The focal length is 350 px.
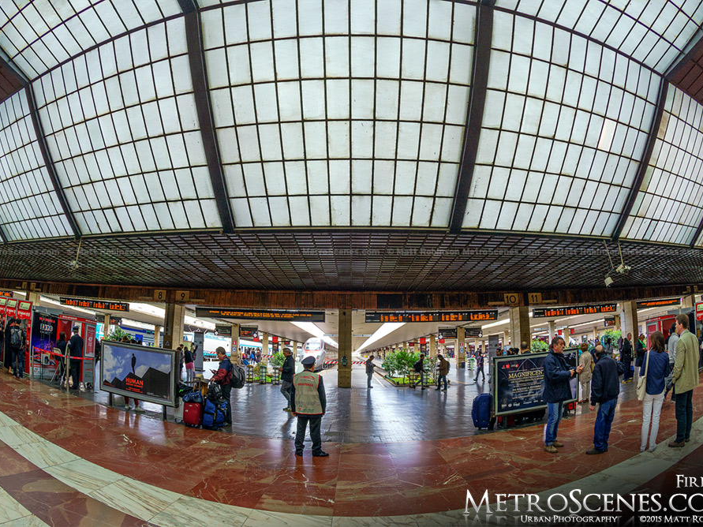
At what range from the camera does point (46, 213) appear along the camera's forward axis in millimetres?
14084

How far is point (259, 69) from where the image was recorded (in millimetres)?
10069

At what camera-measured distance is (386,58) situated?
978 cm

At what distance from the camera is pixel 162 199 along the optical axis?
1223 centimetres

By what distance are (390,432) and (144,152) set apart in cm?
1145

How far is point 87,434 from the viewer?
260 inches

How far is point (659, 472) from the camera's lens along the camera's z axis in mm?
3889

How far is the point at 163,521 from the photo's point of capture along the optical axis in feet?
12.1

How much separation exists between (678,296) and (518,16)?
21079mm

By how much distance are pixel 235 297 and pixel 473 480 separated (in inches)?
718

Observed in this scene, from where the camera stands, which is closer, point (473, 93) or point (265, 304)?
point (473, 93)

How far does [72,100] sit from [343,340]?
15.9 metres

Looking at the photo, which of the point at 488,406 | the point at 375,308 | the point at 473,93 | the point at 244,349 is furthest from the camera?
the point at 244,349

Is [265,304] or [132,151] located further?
[265,304]

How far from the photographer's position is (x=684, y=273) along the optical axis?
739 inches

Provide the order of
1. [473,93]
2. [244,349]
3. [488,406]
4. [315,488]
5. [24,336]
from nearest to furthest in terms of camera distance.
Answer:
[315,488]
[488,406]
[473,93]
[24,336]
[244,349]

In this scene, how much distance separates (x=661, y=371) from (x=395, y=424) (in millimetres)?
5778

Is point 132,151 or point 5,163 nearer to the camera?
point 132,151

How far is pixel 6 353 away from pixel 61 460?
36.2ft

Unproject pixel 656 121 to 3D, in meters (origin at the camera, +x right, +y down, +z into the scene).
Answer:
(9.97, -4.64, 11.68)

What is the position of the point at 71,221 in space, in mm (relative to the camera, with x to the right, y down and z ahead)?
(-10914, -1643, 13594)

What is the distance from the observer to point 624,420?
7157mm

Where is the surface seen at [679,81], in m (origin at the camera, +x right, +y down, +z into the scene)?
(10.39, -5.76, 11.31)
